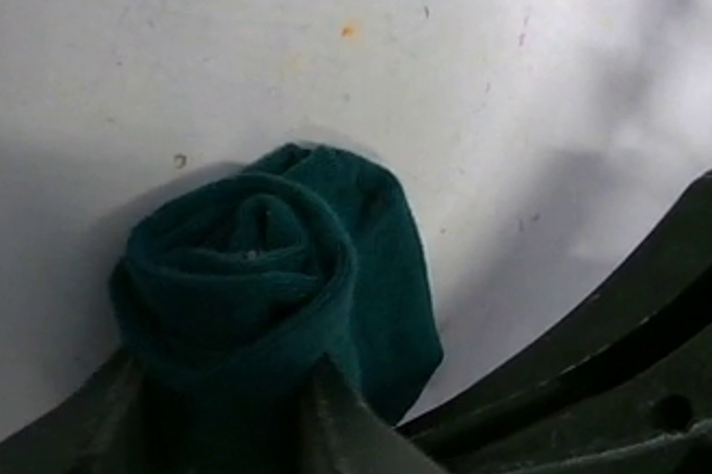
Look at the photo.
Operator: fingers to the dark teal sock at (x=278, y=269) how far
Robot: Roughly 2.1 cm.
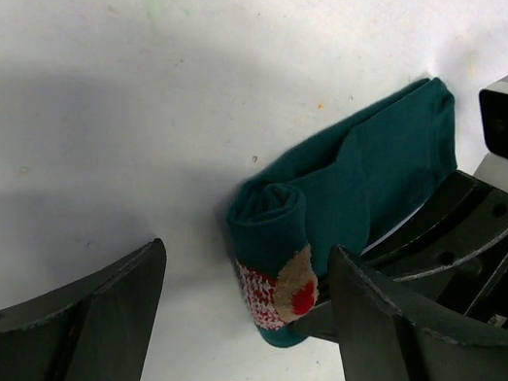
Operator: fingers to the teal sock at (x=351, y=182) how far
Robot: Roughly 8.0 cm.
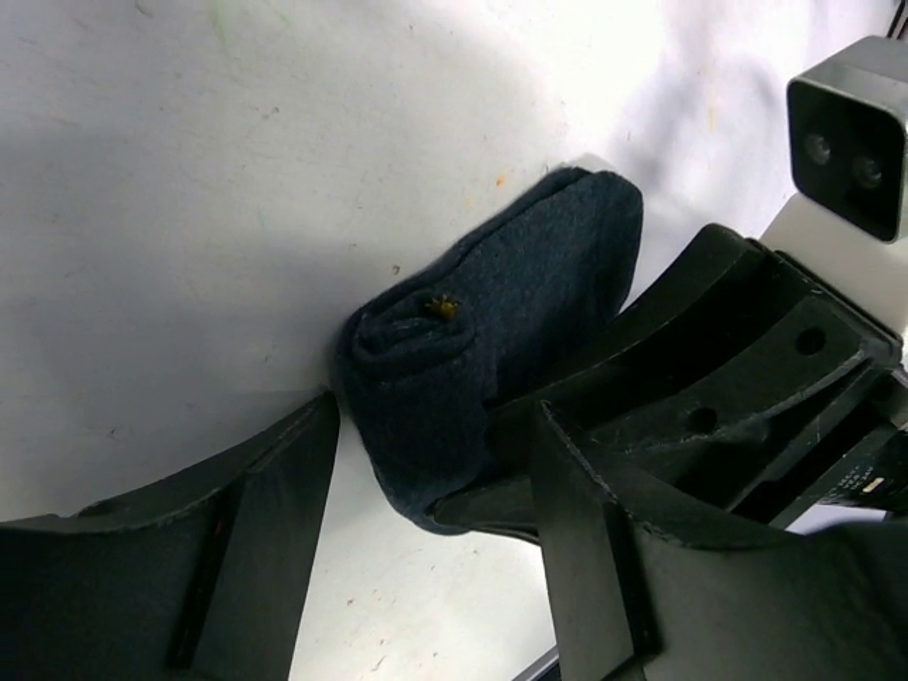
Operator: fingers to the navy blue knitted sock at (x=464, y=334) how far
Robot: Roughly 2.3 cm.
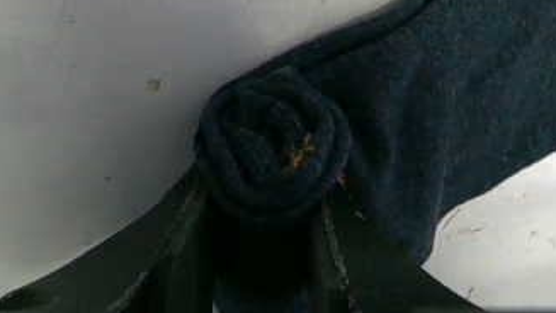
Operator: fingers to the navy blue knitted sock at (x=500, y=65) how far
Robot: Roughly 7.2 cm.
